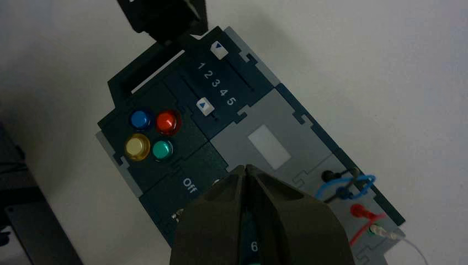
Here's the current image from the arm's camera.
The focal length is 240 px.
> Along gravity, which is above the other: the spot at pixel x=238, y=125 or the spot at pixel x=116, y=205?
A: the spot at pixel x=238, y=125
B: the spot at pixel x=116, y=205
A
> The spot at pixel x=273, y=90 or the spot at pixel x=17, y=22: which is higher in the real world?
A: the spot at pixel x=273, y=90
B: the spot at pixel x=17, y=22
A
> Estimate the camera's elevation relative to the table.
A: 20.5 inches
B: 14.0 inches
B
